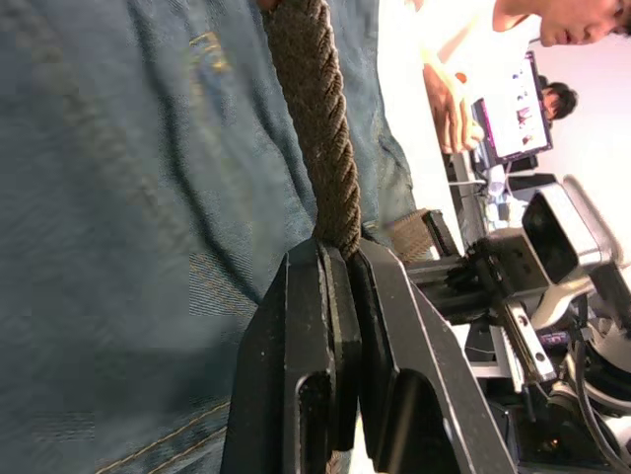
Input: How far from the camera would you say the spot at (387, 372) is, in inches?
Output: approx. 2.2 in
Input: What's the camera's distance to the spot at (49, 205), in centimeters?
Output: approx. 11.5 cm
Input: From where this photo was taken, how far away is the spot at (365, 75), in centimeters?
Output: approx. 34.3 cm
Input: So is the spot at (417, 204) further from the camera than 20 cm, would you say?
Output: yep
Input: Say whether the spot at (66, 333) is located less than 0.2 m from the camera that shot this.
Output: yep
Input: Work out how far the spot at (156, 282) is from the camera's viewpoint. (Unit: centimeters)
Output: approx. 14.1 cm
